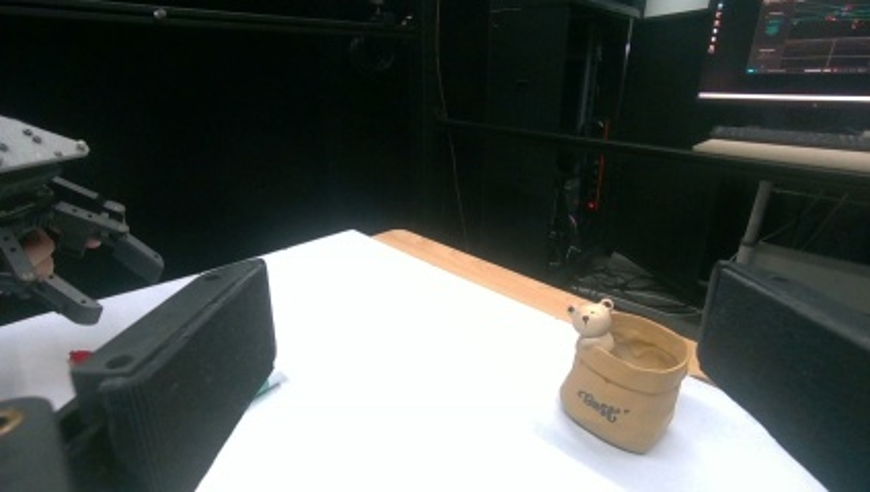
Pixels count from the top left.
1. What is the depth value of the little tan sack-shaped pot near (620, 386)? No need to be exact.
Its depth is about 31 cm.
